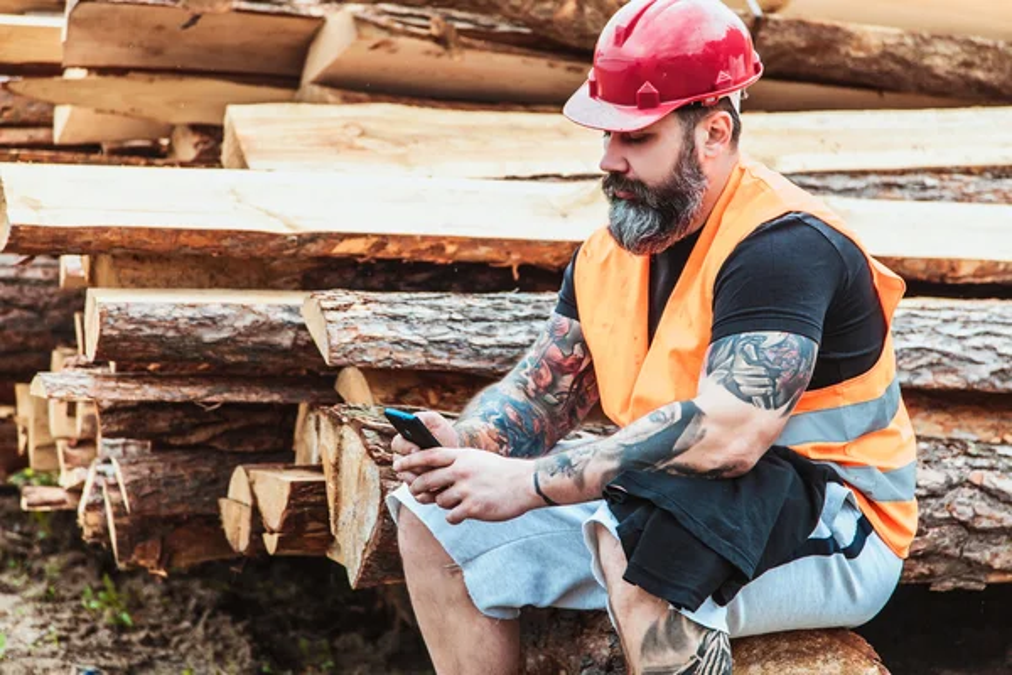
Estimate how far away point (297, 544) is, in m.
7.911
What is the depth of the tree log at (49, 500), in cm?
1171.4
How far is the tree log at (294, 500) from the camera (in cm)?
759.9
